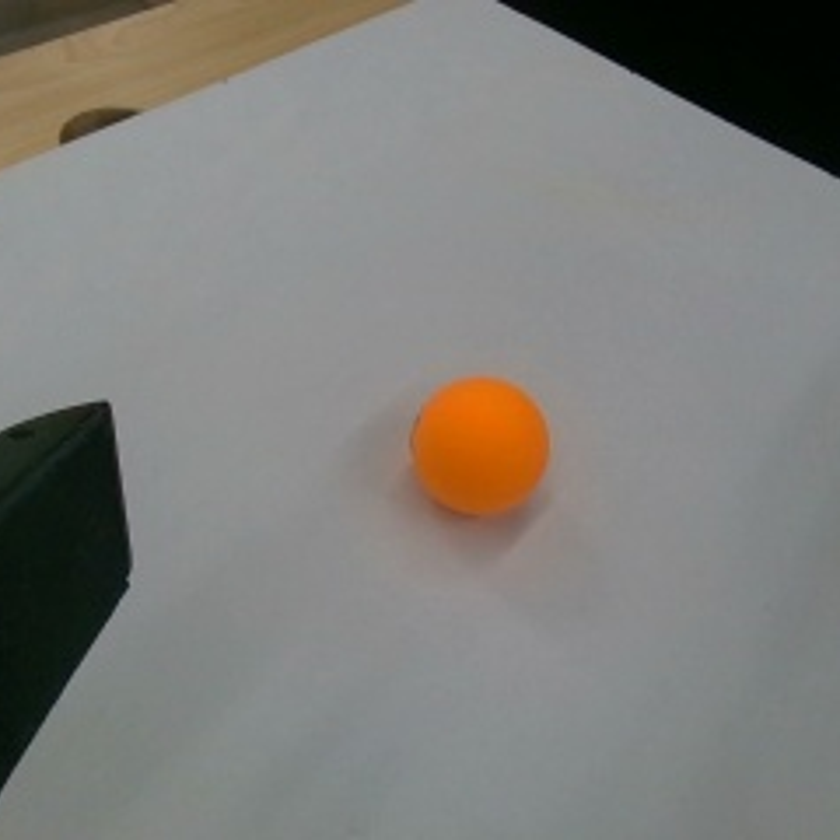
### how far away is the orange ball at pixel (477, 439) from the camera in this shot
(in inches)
8.2

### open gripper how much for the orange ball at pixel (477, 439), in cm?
3.9

